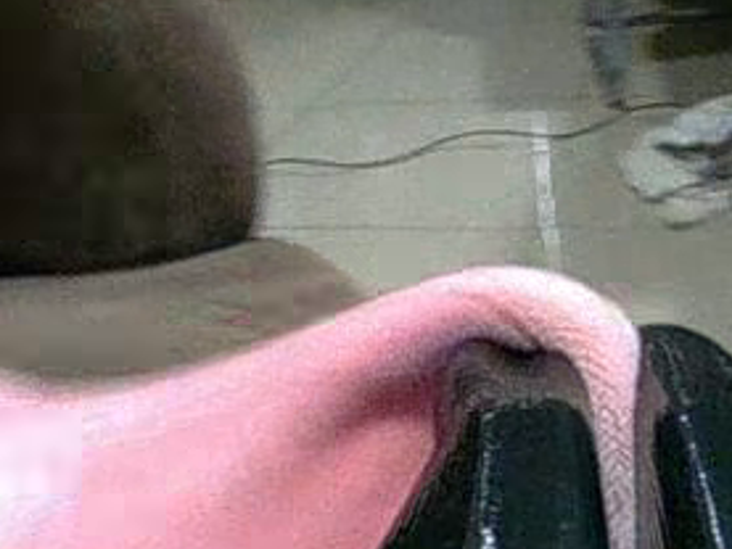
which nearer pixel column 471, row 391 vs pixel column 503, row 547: pixel column 503, row 547
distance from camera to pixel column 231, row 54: 74.2 cm
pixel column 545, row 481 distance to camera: 7.0 cm
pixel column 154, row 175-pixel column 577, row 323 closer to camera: pixel column 577, row 323
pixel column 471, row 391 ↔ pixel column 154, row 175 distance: 67.0 cm
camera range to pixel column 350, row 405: 10.4 cm
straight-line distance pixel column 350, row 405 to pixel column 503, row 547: 4.0 cm
